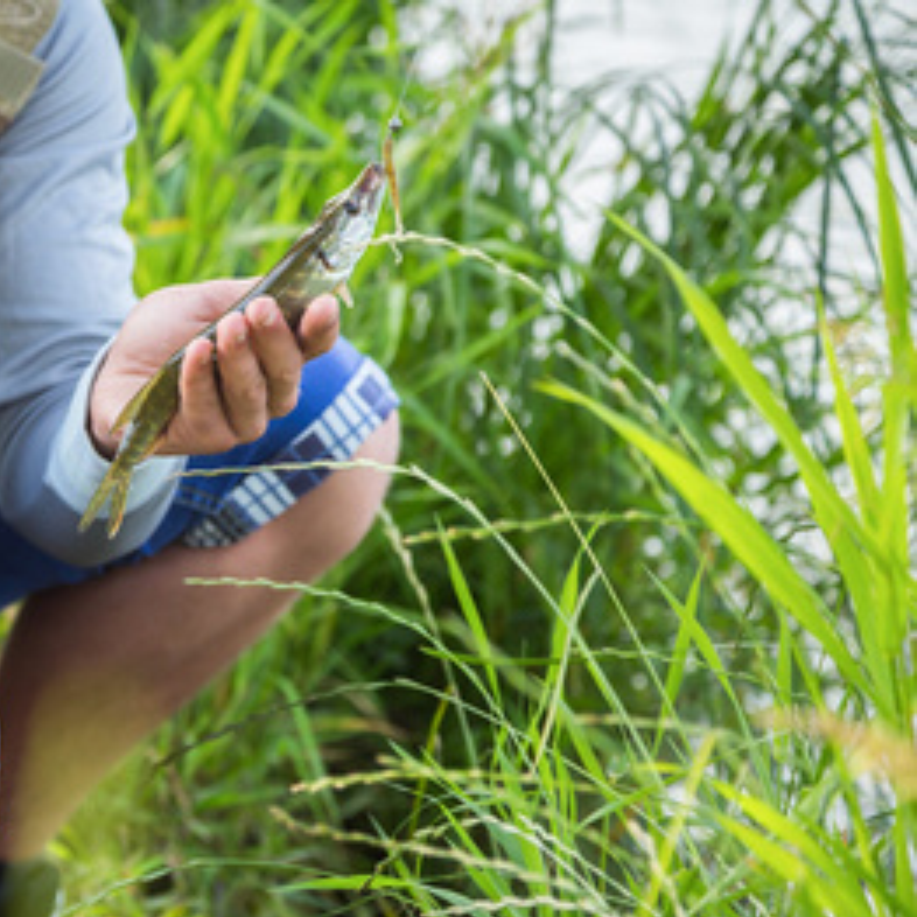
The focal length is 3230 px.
distance from camera to the caught fish @ 288,295: 1.24 m
distance camera to the point at 547,344: 1.90 m
distance camera to the point at 92,292: 1.50 m
distance from camera to the point at 43,446: 1.46 m
the point at 120,673 depth estimate: 1.60 m
the point at 43,446 distance from the caught fish @ 288,295: 0.25 m
